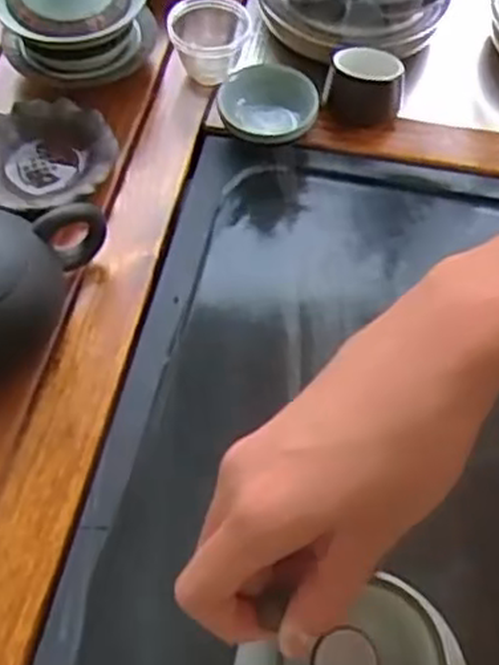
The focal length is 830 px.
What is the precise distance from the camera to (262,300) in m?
0.492

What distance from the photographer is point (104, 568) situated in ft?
1.334

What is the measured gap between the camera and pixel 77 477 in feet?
1.404

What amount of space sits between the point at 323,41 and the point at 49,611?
0.401 m

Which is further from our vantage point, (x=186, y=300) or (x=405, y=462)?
(x=186, y=300)

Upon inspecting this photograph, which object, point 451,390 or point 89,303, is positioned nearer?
point 451,390

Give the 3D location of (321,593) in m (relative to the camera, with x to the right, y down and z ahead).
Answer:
(0.025, 0.091, 0.298)

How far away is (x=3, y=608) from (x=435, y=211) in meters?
0.335

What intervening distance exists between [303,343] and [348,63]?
196 mm

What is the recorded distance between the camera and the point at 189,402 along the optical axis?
18.00 inches

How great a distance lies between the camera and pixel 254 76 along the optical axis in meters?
0.539

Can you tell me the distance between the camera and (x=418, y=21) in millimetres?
553

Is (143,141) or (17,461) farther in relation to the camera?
(143,141)

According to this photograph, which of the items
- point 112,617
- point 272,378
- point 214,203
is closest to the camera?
point 112,617

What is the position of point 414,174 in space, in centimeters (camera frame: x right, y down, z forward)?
(10.9, -10.4, 54.3)

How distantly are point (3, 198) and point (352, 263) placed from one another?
0.214 meters

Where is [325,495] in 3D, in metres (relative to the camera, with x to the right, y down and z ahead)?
(0.025, 0.053, 0.278)

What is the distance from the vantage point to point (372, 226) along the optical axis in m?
0.520

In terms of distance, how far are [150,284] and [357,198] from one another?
0.147 m

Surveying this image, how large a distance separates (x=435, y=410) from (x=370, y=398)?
0.022 metres

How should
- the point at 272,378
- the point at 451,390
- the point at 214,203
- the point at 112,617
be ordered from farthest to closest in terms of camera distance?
the point at 214,203
the point at 272,378
the point at 112,617
the point at 451,390

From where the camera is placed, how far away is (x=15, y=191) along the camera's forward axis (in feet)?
1.666

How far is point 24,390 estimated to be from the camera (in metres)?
0.449
